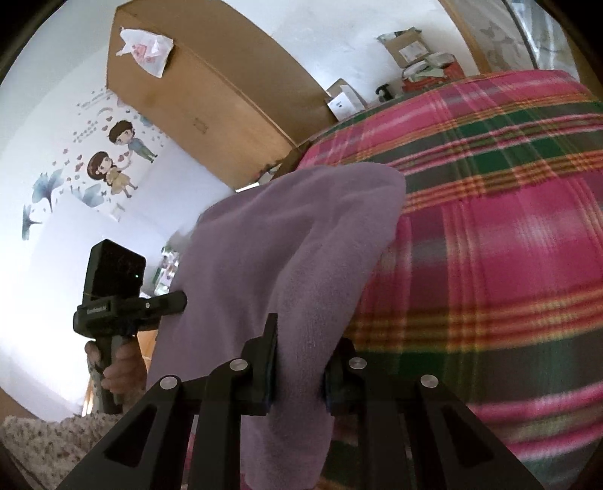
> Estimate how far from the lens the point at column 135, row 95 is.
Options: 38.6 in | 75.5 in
38.6 in
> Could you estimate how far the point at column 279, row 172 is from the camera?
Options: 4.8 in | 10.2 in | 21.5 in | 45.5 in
21.5 in
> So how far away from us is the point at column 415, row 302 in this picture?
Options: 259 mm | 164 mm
164 mm
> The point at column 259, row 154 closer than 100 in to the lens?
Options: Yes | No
Yes
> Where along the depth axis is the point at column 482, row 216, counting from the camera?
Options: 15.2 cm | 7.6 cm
15.2 cm
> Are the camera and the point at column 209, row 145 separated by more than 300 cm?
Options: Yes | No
No
